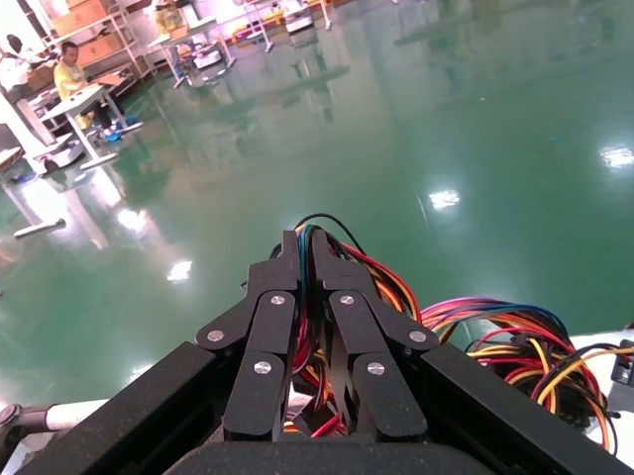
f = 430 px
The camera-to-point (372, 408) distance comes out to 0.08 m.
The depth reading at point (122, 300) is 2.43 m.
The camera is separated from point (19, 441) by 0.56 m.
